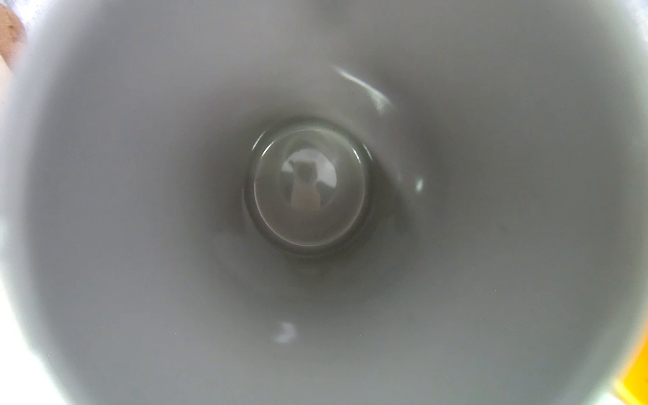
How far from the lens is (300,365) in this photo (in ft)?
0.24

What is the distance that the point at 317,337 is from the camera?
8.2 cm

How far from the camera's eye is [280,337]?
0.276ft

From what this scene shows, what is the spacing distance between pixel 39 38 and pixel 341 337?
0.12 meters

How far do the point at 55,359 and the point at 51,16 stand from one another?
0.08m

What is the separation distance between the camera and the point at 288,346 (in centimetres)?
8.1

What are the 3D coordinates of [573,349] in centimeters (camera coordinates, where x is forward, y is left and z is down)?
(5.2, -6.1, 3.1)

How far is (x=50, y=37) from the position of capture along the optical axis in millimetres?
56

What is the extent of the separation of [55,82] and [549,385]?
0.450ft

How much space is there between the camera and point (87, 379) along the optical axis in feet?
0.18

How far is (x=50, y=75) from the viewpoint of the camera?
2.23 inches

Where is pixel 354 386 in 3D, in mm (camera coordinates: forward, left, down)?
(67, -14, 51)

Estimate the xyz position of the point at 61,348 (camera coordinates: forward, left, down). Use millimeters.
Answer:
(54, 58, 33)

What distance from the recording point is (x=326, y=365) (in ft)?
0.22

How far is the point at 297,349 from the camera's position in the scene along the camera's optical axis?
7.9 centimetres
